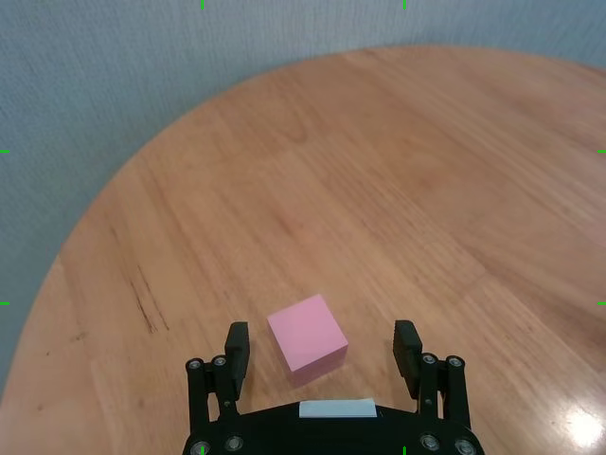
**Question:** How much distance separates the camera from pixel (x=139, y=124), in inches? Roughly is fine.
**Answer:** 15 inches

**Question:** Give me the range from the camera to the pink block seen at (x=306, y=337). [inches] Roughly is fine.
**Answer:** 7 inches

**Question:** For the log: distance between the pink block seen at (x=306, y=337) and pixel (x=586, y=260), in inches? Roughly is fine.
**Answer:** 8 inches

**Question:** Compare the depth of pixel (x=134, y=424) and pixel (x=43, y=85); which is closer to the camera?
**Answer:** pixel (x=134, y=424)

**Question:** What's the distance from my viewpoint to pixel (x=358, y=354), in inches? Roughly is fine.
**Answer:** 8 inches

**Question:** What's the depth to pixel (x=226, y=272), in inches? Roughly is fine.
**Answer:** 9 inches

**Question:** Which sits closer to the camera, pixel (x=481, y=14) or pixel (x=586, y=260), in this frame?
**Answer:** pixel (x=586, y=260)

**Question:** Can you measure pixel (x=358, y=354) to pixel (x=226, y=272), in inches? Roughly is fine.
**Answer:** 4 inches

